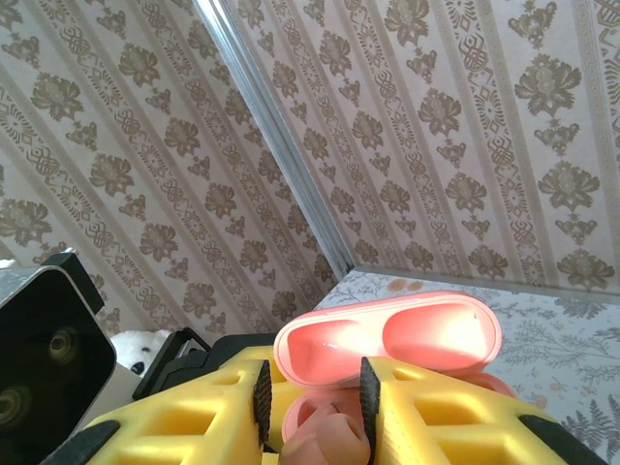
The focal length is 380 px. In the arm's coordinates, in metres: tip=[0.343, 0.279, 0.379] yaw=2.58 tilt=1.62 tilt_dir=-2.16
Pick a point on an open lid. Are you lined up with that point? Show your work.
Open lid: pixel (387, 334)
Going straight down, the gripper lands at: (339, 411)
Error right in the image ≈ 0.020 m
Error up in the image ≈ 0.010 m
Image right, in the arm's axes = (cos(yaw), sin(yaw)) = (cos(2.58), sin(2.58)) = (-0.846, 0.533)
Image up, in the arm's axes = (-sin(yaw), cos(yaw)) = (-0.533, -0.846)
Move = error right × image right + error up × image up = 0.020 × (-0.846, 0.533) + 0.010 × (-0.533, -0.846) = (-0.022, 0.002) m
New position = tip + move = (0.343, 0.279) + (-0.022, 0.002) = (0.321, 0.281) m
Length of the move = √((-0.022)² + 0.002²) = 0.022 m
Lined up (within 0.02 m)? 0.022 ≥ 0.02, so no
